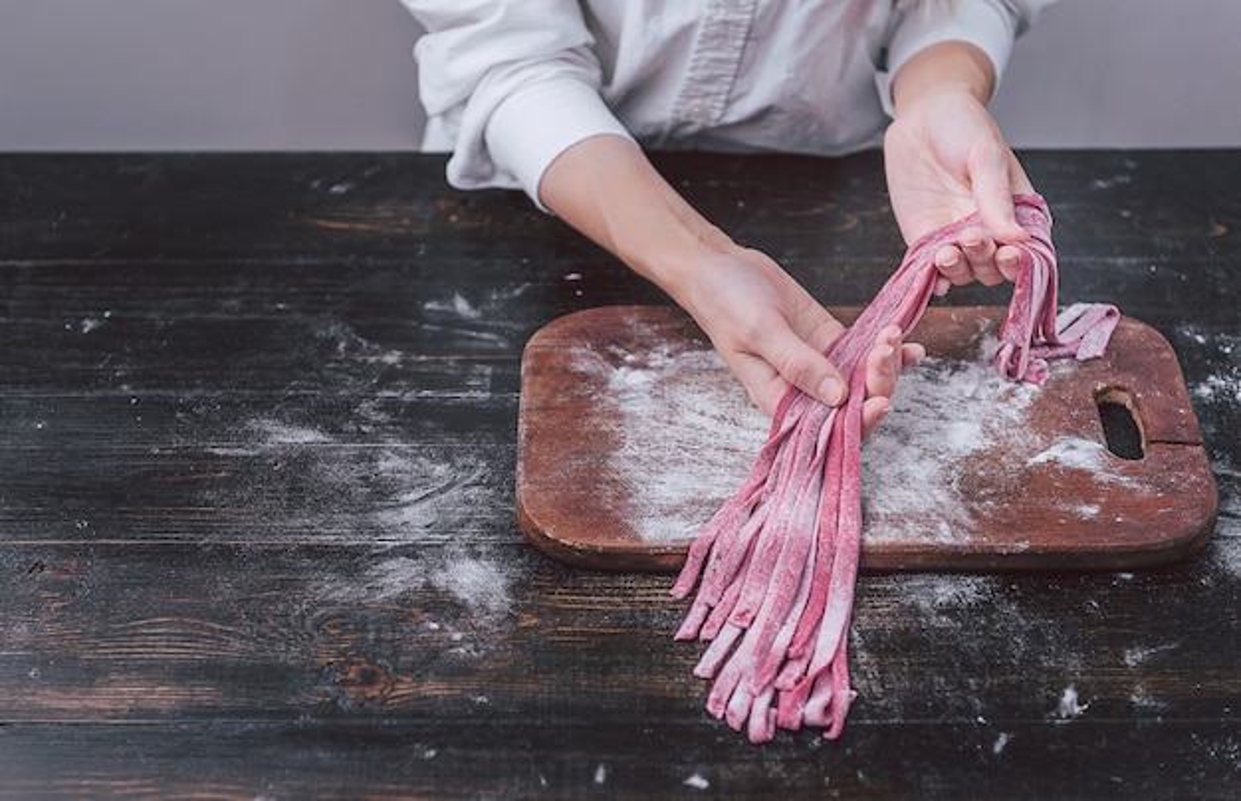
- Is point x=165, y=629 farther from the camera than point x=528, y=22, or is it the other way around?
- point x=528, y=22
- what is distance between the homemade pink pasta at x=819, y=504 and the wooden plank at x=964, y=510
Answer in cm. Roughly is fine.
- about 9 cm
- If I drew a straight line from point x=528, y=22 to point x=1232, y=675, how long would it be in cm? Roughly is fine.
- about 65 cm
